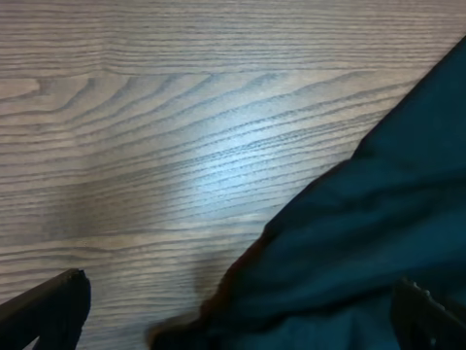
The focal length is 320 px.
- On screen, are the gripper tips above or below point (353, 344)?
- Above.
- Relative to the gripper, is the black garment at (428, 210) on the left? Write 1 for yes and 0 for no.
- 0
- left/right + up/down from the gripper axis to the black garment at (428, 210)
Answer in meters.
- Right by 0.161 m, down by 0.074 m.
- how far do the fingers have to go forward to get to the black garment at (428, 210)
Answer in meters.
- Around 0.160 m.
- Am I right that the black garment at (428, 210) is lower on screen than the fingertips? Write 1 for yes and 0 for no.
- 0.
